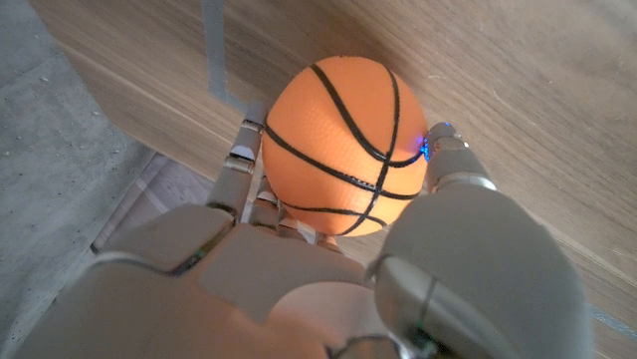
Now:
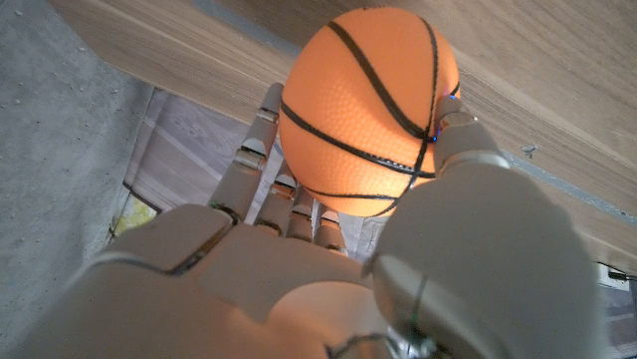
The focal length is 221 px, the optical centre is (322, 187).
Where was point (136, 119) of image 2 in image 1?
[130, 178]
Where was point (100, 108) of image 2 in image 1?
[94, 165]
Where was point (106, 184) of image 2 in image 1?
[73, 244]
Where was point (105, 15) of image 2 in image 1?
[126, 90]
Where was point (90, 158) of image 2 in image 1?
[64, 214]
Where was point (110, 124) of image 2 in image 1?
[100, 181]
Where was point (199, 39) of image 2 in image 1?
[208, 119]
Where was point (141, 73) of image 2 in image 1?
[147, 139]
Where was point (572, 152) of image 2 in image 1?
[574, 264]
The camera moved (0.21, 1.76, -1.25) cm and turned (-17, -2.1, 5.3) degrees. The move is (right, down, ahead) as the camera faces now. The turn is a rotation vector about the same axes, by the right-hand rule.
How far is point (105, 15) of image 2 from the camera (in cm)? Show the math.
Same point in image 1: (126, 90)
Lens distortion: small, but non-square pixels can throw off triangulation
Depth by eye ~ 28.3 cm
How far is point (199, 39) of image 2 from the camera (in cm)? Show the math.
Same point in image 1: (208, 119)
Lens distortion: small, but non-square pixels can throw off triangulation
Depth by eye ~ 27.5 cm
